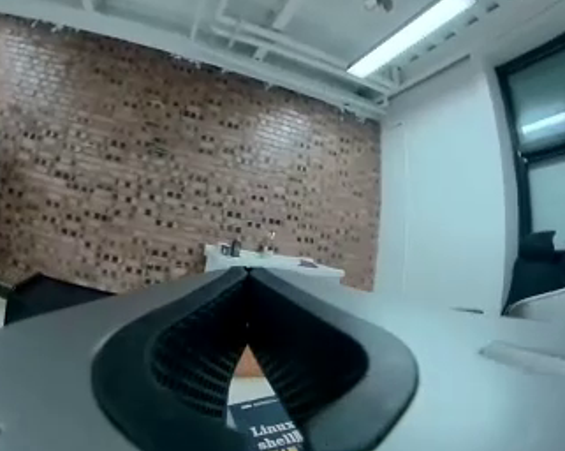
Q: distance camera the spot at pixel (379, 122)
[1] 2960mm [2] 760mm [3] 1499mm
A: [1] 2960mm
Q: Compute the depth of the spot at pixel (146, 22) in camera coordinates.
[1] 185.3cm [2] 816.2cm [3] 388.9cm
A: [1] 185.3cm
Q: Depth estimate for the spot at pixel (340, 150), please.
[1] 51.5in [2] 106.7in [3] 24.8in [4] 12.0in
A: [2] 106.7in
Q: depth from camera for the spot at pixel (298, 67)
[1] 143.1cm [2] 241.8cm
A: [2] 241.8cm
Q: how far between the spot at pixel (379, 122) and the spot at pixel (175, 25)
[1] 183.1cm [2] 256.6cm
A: [2] 256.6cm
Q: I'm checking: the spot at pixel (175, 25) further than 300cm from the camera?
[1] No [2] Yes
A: [1] No
